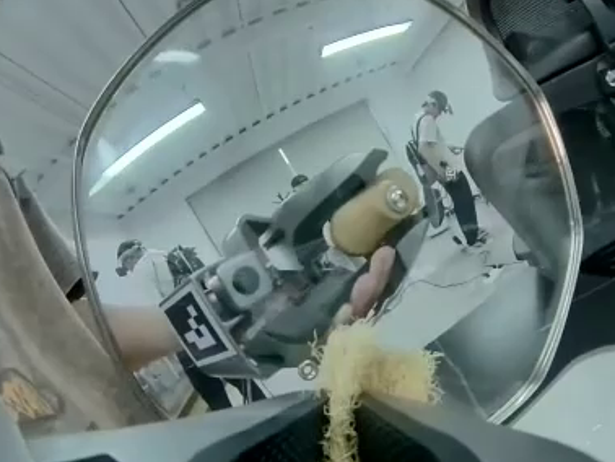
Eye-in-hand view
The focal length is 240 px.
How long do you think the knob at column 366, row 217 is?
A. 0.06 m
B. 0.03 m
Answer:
A. 0.06 m
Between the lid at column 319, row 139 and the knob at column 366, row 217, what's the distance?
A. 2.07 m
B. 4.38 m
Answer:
B. 4.38 m
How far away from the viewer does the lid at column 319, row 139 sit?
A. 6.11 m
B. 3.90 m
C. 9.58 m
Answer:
B. 3.90 m
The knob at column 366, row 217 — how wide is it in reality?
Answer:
0.03 m
